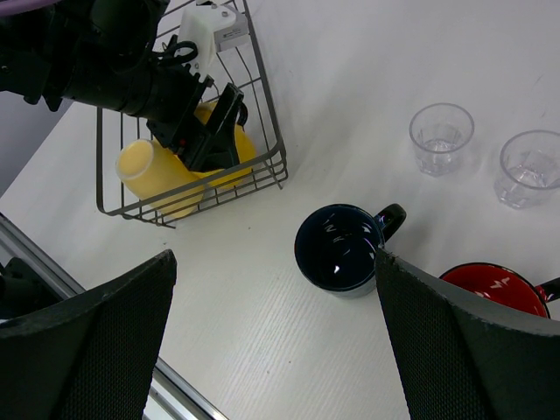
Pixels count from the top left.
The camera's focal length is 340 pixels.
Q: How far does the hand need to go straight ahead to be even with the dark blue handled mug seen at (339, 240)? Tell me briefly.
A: The dark blue handled mug seen at (339, 240): 153 millimeters.
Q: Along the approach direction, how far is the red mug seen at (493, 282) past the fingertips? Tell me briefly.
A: 65 millimeters or so.
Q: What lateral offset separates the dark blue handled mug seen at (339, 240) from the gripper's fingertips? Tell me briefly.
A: 74 millimeters to the right, approximately.
